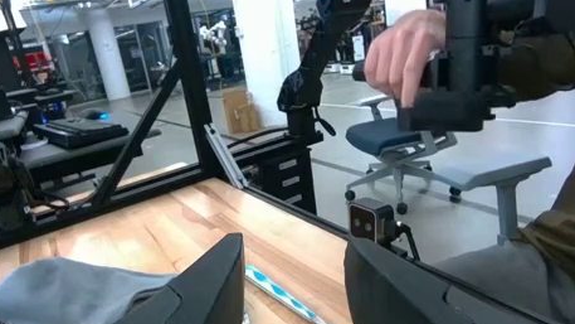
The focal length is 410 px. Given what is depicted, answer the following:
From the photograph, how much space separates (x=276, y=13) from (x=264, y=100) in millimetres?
832

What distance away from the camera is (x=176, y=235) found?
0.572m

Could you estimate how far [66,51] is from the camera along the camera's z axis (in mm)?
4143

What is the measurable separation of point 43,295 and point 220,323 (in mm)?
391

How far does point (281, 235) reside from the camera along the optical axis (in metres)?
0.533

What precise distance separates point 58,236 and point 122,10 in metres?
4.344

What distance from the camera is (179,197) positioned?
0.719m

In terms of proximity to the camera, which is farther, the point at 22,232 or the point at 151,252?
the point at 22,232

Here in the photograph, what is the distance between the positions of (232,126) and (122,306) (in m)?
3.701

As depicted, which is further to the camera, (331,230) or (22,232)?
(22,232)

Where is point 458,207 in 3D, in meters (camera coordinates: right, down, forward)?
(0.983, 0.265, 2.416)

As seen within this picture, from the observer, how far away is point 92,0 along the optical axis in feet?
13.744

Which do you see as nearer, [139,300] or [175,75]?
[139,300]

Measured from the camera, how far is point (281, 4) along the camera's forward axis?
3.846m

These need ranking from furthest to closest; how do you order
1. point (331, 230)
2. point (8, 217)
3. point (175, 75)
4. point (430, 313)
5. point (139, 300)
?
1. point (175, 75)
2. point (8, 217)
3. point (331, 230)
4. point (139, 300)
5. point (430, 313)

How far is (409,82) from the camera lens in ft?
1.148

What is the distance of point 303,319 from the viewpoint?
1.210ft

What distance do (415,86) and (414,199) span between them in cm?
235.6

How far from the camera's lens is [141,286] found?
41.8 cm

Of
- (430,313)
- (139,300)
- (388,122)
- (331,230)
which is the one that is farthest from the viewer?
(388,122)

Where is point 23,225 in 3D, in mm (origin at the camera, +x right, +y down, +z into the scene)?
(-433, 103, 629)

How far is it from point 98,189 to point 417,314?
716 mm

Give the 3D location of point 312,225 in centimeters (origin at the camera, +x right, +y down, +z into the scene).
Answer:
(3.2, 8.5, 54.9)
